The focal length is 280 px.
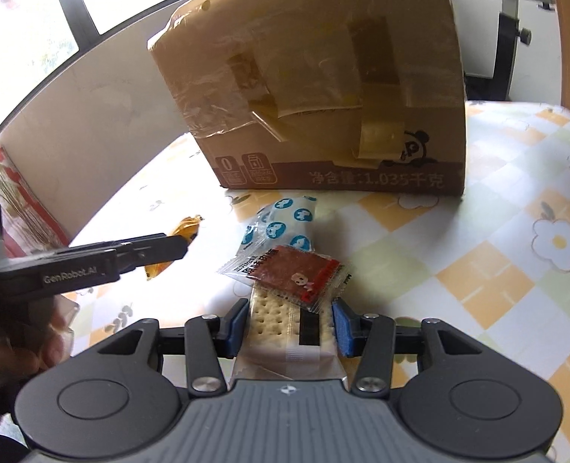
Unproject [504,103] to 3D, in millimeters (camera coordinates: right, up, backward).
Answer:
(342, 203, -303)

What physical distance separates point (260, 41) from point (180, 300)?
0.234 meters

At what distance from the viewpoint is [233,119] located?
0.260 meters

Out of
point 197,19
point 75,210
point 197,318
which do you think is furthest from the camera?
point 75,210

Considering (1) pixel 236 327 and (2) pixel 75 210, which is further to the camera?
(2) pixel 75 210

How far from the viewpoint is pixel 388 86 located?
17.2cm

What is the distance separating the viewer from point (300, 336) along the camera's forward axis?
0.383 ft

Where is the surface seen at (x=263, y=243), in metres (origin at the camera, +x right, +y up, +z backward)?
(-0.016, -0.009, -0.202)

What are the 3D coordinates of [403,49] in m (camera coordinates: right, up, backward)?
(0.079, 0.123, -0.148)

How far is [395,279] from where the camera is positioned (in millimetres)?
185

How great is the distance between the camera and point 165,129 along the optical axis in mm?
1097

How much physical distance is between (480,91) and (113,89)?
1384 millimetres

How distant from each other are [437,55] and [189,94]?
23.6cm

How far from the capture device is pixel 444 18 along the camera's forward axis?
118 millimetres

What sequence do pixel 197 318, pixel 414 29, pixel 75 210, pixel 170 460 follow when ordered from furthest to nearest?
pixel 75 210
pixel 414 29
pixel 197 318
pixel 170 460

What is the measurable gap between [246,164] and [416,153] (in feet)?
0.597

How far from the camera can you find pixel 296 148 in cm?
25.9

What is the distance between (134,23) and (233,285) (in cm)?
120.7

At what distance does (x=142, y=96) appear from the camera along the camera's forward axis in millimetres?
981

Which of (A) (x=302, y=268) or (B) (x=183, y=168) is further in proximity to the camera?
(B) (x=183, y=168)

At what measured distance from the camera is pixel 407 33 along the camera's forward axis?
13.7cm

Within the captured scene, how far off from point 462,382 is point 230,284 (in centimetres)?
20.8

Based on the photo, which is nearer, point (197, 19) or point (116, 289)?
point (197, 19)
